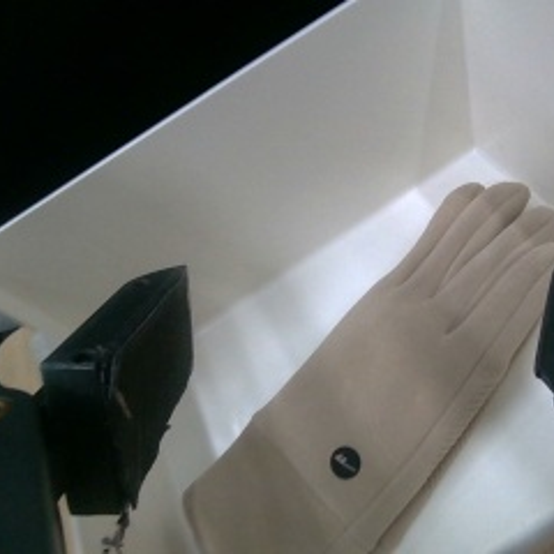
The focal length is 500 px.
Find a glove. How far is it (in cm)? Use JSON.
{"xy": [405, 370], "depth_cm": 24.3}
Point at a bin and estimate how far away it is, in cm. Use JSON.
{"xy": [208, 197], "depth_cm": 26.5}
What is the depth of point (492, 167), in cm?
32.0
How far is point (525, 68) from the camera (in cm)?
24.0
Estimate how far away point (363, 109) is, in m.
0.27
